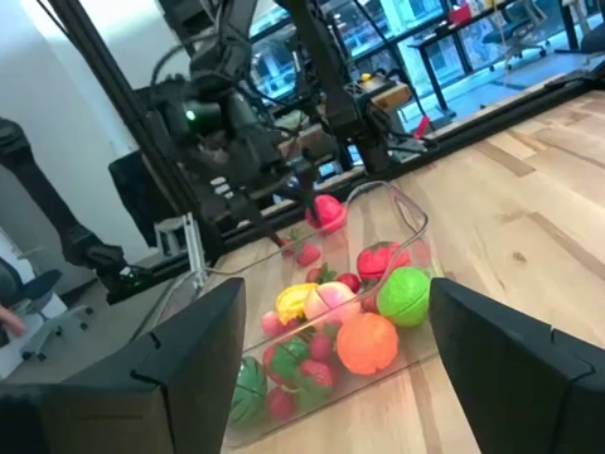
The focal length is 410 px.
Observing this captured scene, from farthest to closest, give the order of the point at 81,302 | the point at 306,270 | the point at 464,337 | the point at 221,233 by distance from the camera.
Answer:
the point at 81,302, the point at 221,233, the point at 306,270, the point at 464,337

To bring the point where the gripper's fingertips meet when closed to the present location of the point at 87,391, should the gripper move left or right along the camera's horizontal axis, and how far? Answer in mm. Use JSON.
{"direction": "left", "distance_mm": 33}

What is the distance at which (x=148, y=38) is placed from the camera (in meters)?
3.754

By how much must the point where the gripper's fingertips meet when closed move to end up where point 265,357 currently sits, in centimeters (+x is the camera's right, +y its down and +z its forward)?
(-4.0, 8.0, 20.0)

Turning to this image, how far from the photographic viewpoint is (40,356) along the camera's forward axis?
3.799 m

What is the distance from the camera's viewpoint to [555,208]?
16.71 inches

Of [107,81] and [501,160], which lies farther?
[107,81]

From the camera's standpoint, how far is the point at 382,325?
12.08 inches

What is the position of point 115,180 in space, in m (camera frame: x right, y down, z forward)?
(-1.329, -0.327, 2.926)

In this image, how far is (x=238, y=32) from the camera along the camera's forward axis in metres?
0.510

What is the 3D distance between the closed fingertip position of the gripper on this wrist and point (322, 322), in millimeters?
198

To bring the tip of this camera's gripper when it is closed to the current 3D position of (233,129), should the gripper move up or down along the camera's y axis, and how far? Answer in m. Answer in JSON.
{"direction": "up", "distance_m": 0.133}

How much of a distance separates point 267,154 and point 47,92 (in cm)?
407.2

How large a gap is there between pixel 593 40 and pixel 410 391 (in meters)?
2.738

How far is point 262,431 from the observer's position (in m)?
0.340

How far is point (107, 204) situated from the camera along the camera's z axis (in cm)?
397.0

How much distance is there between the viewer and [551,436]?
0.206 feet

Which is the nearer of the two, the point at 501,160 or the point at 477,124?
the point at 501,160

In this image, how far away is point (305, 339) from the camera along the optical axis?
307 millimetres

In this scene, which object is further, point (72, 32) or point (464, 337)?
point (72, 32)

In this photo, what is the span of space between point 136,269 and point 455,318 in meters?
0.911

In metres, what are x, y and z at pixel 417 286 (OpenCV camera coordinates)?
(0.086, 0.045, 0.304)

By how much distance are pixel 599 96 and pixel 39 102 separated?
4285 millimetres

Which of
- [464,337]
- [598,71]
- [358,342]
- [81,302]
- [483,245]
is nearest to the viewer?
[464,337]

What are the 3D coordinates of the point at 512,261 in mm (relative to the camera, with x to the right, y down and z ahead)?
(199, 33, 384)

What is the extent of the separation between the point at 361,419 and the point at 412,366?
0.195 ft

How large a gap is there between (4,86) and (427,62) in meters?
3.734
